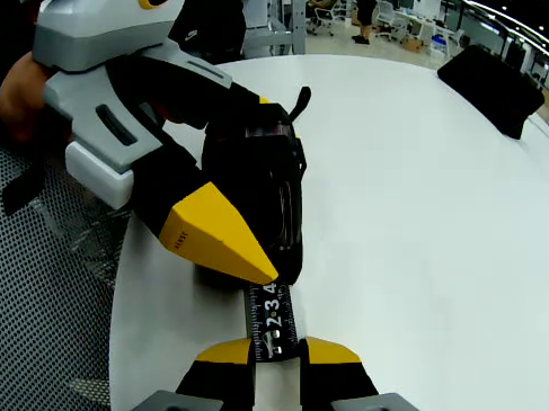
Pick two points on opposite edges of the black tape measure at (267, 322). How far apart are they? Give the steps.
True size ≈ 2.2 cm
Opposite edges: (250, 325), (293, 318)
Apparent size = √((293 - 250)² + (325 - 318)²) = 44 px
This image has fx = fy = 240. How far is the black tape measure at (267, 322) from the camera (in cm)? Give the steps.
Distance = focal length × true size / apparent size = 240 × 2.2 / 44 = 12.0 cm
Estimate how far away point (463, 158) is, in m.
0.210
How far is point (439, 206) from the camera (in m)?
0.174
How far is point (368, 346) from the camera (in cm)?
12.2
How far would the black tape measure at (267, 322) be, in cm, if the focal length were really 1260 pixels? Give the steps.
Distance = focal length × true size / apparent size = 1260 × 2.2 / 44 = 63.0 cm
